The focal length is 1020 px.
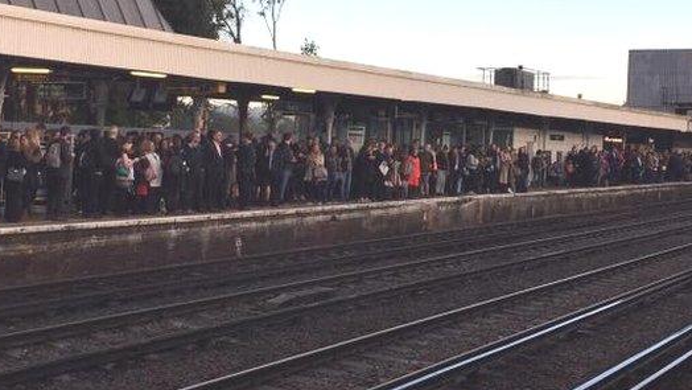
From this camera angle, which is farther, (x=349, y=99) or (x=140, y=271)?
(x=349, y=99)

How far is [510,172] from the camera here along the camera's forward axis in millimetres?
32985

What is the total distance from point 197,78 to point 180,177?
2.17 metres

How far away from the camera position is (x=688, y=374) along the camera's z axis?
1063 cm

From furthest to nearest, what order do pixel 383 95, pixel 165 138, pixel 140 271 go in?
pixel 383 95
pixel 165 138
pixel 140 271

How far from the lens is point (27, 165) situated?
16729 mm

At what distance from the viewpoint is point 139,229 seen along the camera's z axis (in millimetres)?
17730

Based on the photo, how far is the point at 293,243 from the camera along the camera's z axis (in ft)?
70.2

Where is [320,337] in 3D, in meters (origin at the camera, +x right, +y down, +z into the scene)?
(-0.29, 1.60, 11.65)

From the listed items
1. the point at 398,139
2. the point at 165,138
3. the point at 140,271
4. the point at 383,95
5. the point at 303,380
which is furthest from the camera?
the point at 398,139

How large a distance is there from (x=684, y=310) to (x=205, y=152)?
32.2ft

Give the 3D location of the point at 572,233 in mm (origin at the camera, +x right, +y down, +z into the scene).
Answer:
(5668, 951, 25803)

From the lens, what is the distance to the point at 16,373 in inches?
358

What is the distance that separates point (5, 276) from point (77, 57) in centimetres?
435

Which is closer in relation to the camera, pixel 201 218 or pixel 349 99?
pixel 201 218

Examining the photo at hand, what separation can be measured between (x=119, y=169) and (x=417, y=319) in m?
7.54

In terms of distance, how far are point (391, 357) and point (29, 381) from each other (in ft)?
12.0

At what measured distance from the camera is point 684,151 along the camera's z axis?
5798cm

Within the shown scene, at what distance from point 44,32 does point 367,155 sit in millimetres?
10310

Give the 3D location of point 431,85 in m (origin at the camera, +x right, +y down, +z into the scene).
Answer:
(2.44, -3.14, 29.27)

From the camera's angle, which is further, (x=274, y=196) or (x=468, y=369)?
(x=274, y=196)

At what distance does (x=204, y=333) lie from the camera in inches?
439

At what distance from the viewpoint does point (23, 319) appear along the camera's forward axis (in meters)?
12.2
